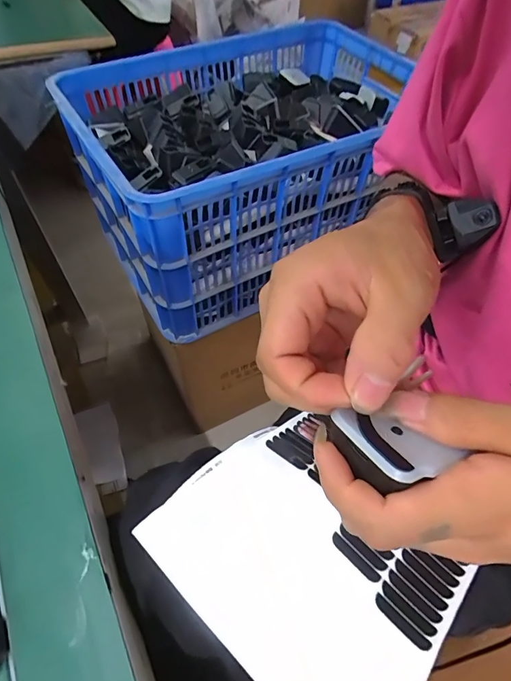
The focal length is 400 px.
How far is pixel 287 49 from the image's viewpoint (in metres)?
0.804

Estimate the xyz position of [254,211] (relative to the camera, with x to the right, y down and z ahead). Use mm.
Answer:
(-2, -189, 592)

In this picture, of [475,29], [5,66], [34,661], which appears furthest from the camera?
[5,66]

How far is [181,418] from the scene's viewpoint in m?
1.196

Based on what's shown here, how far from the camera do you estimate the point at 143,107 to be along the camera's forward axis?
0.687 m

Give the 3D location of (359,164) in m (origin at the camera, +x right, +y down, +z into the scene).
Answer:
(0.163, -0.275, 0.628)

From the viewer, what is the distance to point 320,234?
0.700 meters

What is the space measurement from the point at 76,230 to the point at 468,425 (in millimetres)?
1824

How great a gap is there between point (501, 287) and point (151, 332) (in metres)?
1.035

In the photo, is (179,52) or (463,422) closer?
(463,422)

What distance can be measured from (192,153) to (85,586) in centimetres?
56.0

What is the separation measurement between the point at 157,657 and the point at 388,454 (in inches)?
22.21

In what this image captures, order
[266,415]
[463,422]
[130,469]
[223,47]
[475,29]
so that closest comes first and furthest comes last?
[463,422] < [475,29] < [223,47] < [130,469] < [266,415]

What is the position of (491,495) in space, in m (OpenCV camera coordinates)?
(0.087, 0.057, 0.149)

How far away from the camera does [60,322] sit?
3.649 ft

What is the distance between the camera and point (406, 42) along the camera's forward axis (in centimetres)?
199.2

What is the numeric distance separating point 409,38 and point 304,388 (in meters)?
2.472

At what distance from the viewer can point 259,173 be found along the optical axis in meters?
0.517

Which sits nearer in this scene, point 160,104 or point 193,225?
point 193,225

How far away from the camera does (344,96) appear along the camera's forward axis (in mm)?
774

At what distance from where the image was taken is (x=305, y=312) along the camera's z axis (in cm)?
17.4

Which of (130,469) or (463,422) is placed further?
(130,469)

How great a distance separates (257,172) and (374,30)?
2099 mm
